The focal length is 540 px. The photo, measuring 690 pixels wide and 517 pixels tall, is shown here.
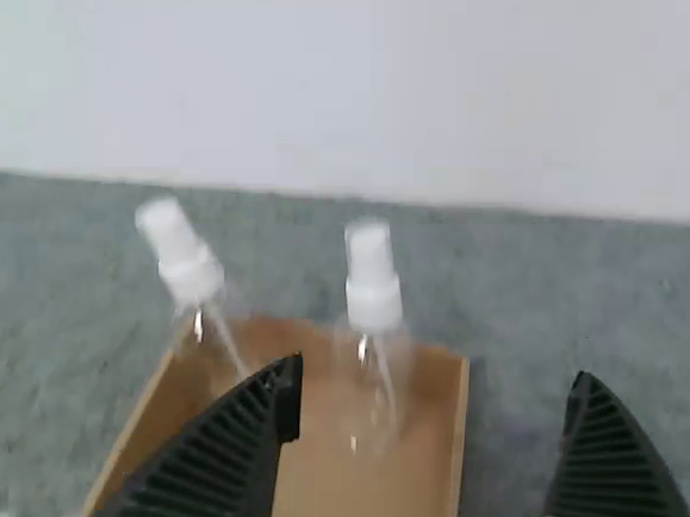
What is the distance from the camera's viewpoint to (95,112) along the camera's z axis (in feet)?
1.709

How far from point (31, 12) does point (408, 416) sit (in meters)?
0.445

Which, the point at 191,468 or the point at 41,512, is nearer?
the point at 191,468

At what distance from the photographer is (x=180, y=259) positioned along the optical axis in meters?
0.258

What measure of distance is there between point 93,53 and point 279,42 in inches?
6.51

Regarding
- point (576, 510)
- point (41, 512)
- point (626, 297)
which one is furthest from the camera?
point (626, 297)

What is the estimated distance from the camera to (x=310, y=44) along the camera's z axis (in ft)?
1.476

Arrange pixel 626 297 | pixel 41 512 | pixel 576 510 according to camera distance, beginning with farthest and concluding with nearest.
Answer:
pixel 626 297 > pixel 41 512 > pixel 576 510

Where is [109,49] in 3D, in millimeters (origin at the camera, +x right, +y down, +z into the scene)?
(-203, -180, 474)

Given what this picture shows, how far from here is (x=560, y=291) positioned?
463mm

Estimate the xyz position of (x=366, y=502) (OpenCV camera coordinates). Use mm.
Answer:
(13, 151, 332)

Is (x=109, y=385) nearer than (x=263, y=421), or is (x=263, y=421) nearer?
(x=263, y=421)

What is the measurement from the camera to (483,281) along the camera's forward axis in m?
0.474

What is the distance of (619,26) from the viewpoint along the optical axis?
41.1 centimetres

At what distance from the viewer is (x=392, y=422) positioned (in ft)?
1.208

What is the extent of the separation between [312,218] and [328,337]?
0.627 ft

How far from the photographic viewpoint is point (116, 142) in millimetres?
544

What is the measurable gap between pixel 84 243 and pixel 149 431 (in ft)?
0.850

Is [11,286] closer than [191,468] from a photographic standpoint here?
No

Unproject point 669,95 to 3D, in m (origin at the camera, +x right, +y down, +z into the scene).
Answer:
(0.270, -0.136, 0.443)

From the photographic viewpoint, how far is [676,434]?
36.6cm

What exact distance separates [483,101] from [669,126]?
163 millimetres

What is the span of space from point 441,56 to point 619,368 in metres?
0.285
